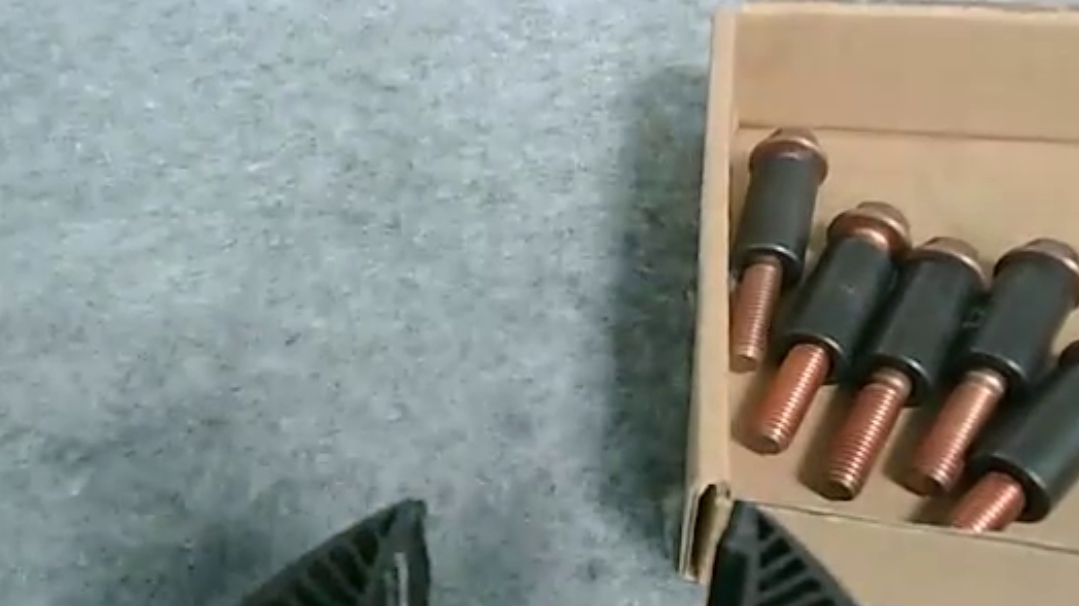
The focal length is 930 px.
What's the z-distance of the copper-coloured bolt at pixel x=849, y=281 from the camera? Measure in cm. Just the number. 22
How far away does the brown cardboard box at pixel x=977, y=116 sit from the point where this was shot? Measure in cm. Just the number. 27
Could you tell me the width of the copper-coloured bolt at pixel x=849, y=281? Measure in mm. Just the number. 16
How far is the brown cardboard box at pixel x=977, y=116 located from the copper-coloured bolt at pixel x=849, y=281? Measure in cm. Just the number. 9
